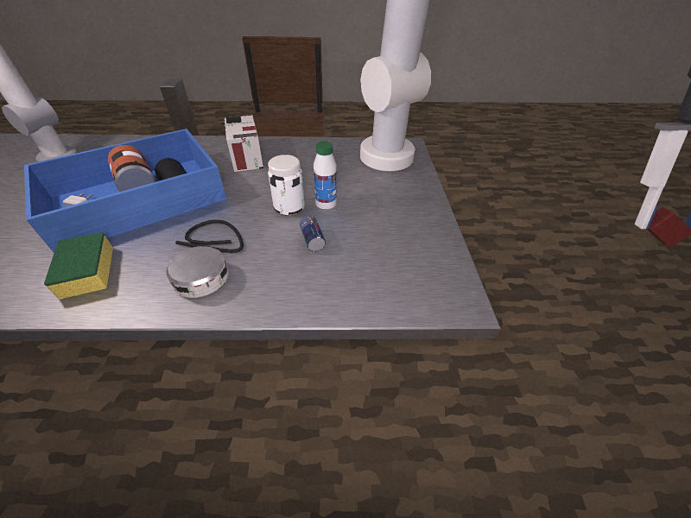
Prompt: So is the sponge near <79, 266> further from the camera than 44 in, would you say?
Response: No.

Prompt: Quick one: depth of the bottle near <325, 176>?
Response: 24.3 in.

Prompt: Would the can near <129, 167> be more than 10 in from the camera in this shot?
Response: Yes.

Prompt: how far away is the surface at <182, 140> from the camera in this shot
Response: 29.6 in.

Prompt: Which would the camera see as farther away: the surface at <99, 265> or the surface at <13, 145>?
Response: The surface at <13, 145>.

